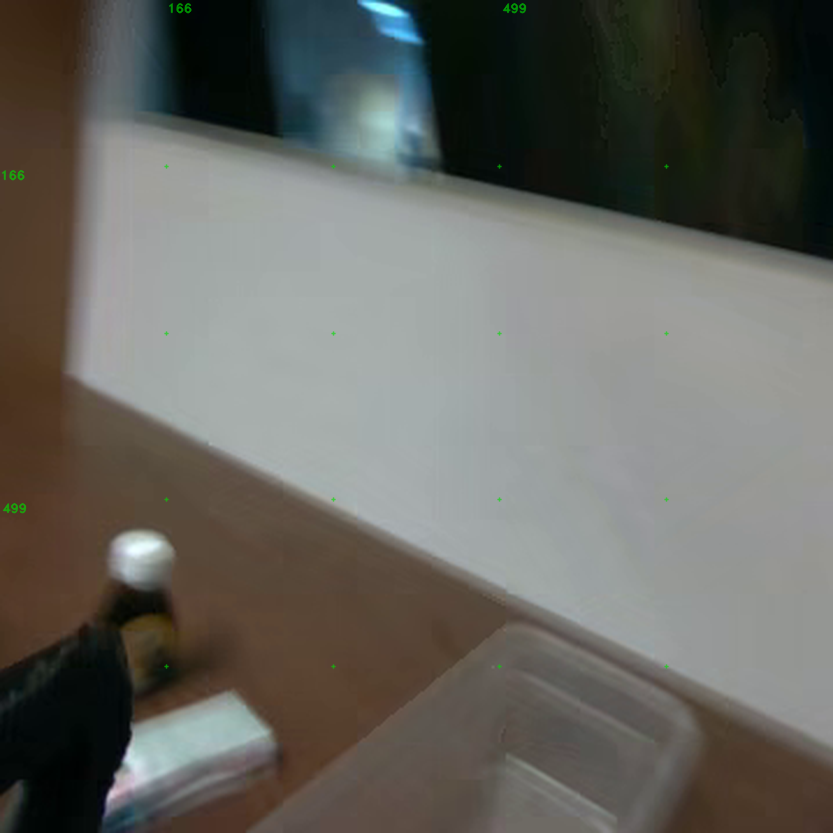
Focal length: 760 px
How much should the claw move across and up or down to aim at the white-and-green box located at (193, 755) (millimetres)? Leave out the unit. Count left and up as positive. (177, -286)
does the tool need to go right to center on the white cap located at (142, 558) Nope.
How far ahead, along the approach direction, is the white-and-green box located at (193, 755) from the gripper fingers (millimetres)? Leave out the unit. 237
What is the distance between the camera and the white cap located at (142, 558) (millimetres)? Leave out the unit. 468
